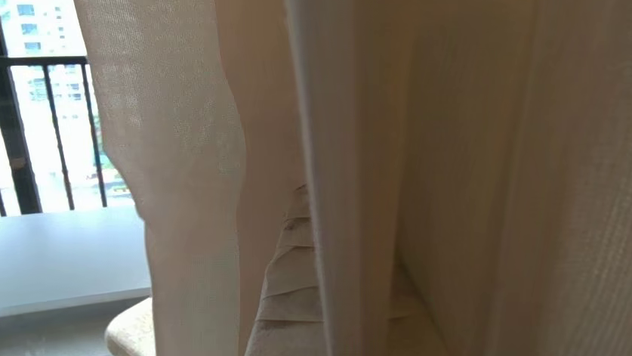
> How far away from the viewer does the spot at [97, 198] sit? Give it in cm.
Depth: 189.9 cm.
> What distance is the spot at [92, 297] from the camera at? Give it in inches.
It's roughly 77.4 in from the lens.
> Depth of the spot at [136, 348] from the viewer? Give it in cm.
It's about 134.4 cm away.
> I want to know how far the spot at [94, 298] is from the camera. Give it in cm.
Looks like 197.3 cm.
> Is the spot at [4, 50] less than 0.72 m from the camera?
nope
